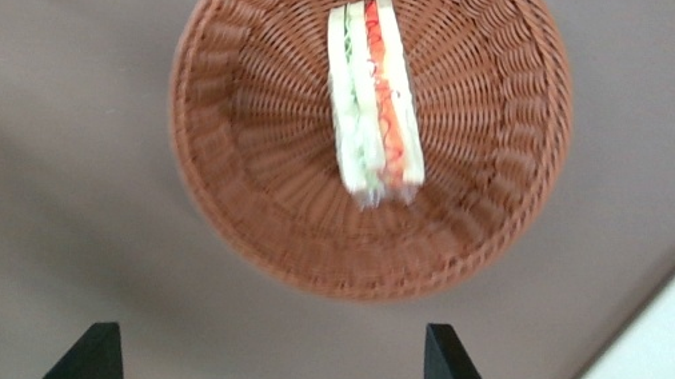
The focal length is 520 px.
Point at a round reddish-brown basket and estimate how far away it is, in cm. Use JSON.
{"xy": [234, 198], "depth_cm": 43.3}
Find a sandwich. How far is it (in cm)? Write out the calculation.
Position in the image: (375, 99)
Edges: (332, 109), (412, 94)
Span in the image = sqrt((412 - 332)^2 + (109 - 94)^2) = 81 px
True span ≈ 5.3 cm
Depth = focal length * true span / span in the image = 520 * 5.3 / 81 = 34.0 cm
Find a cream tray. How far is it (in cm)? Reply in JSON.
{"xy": [671, 371], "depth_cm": 46.6}
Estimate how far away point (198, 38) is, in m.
0.378
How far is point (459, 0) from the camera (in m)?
0.390
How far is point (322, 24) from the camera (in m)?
0.404
